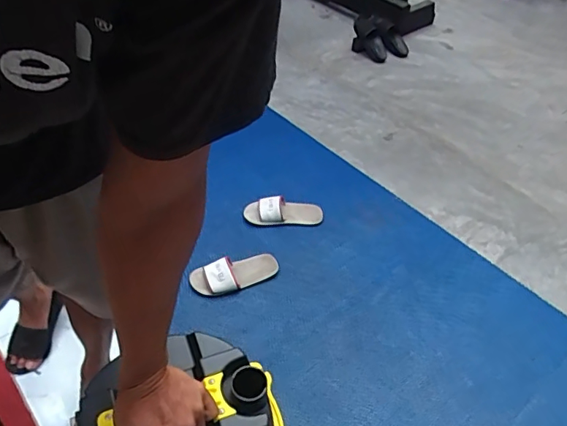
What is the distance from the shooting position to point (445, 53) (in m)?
2.291

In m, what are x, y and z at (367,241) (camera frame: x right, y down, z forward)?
(0.270, 0.093, 1.584)

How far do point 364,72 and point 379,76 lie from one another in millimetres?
70

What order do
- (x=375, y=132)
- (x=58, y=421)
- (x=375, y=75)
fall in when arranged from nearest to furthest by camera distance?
(x=58, y=421)
(x=375, y=132)
(x=375, y=75)

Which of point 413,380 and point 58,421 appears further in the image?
point 413,380

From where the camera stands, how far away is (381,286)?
1471mm

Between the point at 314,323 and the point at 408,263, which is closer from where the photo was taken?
the point at 314,323

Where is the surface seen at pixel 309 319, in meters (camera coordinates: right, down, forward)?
(0.072, 0.297, 1.369)

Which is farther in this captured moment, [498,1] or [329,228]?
[498,1]

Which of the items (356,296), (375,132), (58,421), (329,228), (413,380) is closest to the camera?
(58,421)

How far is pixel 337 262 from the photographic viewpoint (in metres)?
1.531

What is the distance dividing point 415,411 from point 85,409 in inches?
33.82

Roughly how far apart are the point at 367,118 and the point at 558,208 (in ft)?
2.516

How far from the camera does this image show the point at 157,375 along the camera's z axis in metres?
0.590

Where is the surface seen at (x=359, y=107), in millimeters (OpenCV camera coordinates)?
(312, -433, 2028)

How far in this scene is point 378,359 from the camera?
130.8cm

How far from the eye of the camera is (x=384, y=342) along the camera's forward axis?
4.408 ft

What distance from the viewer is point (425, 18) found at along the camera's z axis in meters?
2.396

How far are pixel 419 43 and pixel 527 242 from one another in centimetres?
120.2

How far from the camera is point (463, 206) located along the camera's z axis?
5.543 ft

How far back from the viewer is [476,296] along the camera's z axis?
4.735 ft

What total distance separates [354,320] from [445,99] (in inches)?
44.87

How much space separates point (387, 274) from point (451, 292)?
7.60 inches
